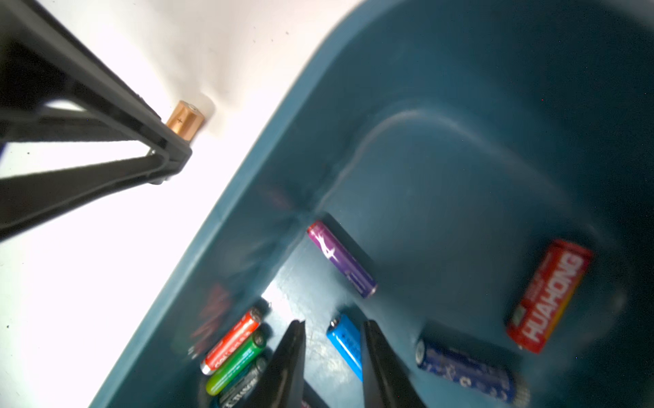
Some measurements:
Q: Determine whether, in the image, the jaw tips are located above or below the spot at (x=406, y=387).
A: above
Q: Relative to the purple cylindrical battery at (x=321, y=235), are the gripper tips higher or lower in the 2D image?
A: lower
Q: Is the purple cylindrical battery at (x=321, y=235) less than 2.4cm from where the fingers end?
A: no
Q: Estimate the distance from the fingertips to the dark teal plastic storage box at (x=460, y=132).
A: 0.105m
